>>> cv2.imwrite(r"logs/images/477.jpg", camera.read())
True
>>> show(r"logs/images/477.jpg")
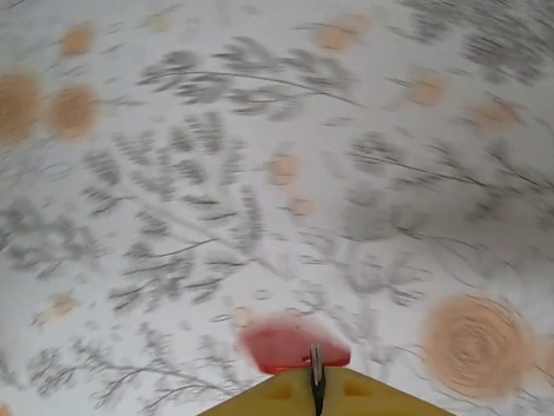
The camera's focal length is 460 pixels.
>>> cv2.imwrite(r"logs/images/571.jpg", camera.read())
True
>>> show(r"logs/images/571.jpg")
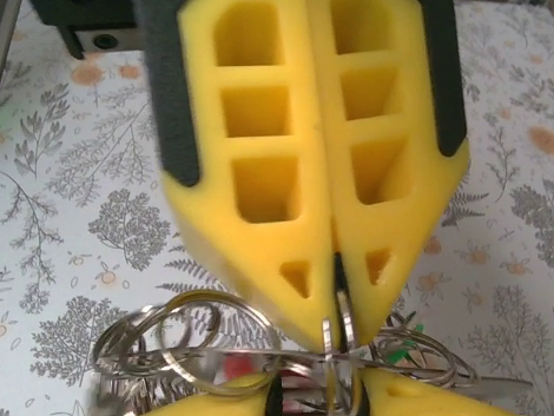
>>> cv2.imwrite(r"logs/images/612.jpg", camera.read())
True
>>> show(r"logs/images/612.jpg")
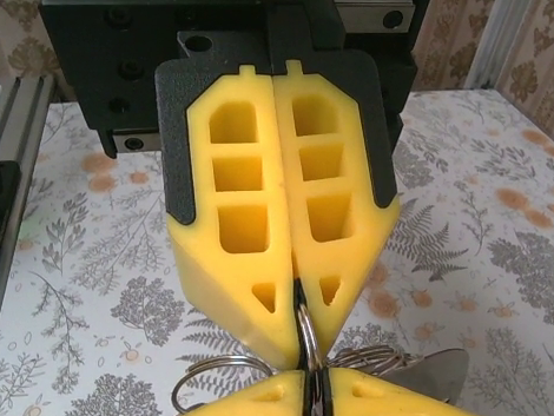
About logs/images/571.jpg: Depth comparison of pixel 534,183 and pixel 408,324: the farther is pixel 534,183.
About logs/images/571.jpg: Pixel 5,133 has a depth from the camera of 40 cm.
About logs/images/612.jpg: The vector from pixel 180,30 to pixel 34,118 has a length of 57 cm.
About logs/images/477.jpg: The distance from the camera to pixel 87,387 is 23 cm.
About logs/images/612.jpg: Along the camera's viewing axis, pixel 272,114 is 10 cm out.
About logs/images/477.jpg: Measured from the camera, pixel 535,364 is 16 cm away.
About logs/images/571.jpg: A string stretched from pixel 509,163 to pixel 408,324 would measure 23 cm.
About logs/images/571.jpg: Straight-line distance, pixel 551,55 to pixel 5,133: 64 cm.
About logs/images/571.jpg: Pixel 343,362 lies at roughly 7 cm from the camera.
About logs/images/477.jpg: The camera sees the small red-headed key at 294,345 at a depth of 19 cm.
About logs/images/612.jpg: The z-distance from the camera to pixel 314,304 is 9 cm.
